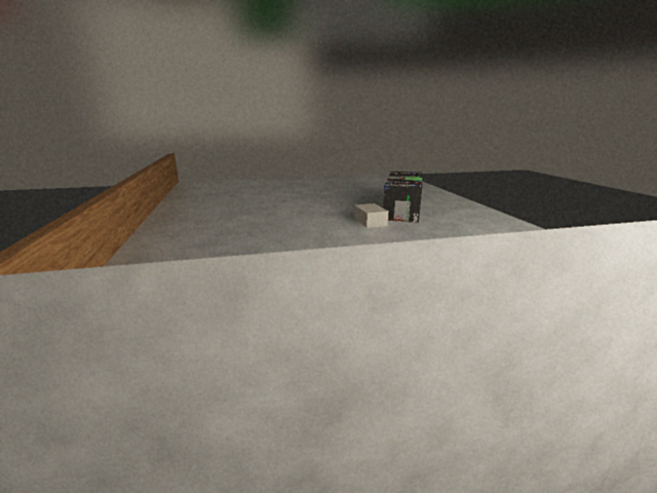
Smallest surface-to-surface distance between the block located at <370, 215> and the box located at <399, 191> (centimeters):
0.8 cm
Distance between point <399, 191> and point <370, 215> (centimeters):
9.8 cm
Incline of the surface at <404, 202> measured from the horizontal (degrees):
90°
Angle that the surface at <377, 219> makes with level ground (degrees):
90°
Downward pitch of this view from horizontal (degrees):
21°
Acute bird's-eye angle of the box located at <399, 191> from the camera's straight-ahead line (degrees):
14°
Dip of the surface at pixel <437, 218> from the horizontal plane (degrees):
0°
